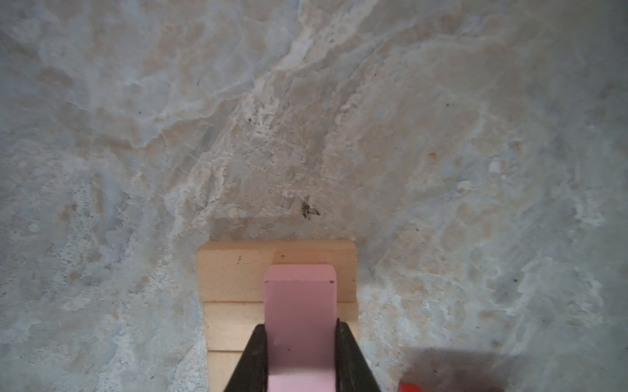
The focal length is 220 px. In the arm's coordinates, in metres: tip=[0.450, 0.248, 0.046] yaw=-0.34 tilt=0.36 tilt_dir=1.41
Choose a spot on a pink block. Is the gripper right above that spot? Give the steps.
Pink block: pixel (300, 295)
Spot straight below the gripper: (301, 335)
Gap right in the picture ≈ 0.000 m
Gap up in the picture ≈ 0.019 m
Picture right, in the arm's axes = (cos(yaw), sin(yaw)) = (cos(-0.34), sin(-0.34)) = (0.943, -0.333)
Picture up, in the arm's axes = (-sin(yaw), cos(yaw)) = (0.333, 0.943)
Move = gap right × picture right + gap up × picture up = 0.000 × (0.943, -0.333) + 0.019 × (0.333, 0.943) = (0.006, 0.018) m
Goal = tip + move = (0.450, 0.248) + (0.006, 0.018) = (0.456, 0.266) m
Length of the move = √(0.006² + 0.018²) = 0.019 m
Lined up (within 0.02 m)? 0.019 < 0.02, so yes
